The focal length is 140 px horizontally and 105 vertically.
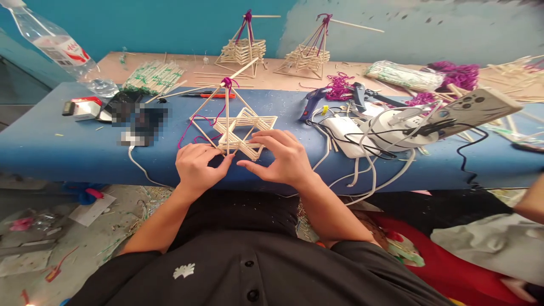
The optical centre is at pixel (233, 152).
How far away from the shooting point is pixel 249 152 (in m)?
0.286

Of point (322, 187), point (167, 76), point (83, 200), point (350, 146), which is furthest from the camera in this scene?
point (83, 200)

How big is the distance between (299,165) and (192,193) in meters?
0.213

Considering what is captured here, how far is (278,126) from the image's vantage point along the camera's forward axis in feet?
1.230

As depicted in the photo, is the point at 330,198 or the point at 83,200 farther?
the point at 83,200

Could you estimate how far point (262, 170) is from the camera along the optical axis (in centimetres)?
23.6

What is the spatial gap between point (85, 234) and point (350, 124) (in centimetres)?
173.6

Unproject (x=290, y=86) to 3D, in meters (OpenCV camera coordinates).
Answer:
(0.204, -0.313, 0.485)

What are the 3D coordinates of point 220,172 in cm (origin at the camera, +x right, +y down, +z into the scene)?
(-2.4, 5.1, 27.1)

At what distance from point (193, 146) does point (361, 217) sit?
1.194m

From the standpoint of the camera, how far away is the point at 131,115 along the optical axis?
14.42 inches

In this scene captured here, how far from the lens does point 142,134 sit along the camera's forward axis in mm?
347

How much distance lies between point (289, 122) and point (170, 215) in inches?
16.49

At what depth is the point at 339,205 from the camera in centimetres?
26.6

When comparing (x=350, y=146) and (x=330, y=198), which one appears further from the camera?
(x=350, y=146)

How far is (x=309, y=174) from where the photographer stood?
0.244 m

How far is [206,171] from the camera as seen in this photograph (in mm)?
256

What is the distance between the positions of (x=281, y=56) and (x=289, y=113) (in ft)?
1.557

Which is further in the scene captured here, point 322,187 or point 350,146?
point 350,146

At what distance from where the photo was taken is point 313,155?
0.331 m

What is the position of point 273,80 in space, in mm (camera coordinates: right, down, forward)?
(152, -354, 503)

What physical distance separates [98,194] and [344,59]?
1.799 meters

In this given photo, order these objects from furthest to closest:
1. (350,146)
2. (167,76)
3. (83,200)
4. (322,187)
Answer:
(83,200) → (167,76) → (350,146) → (322,187)
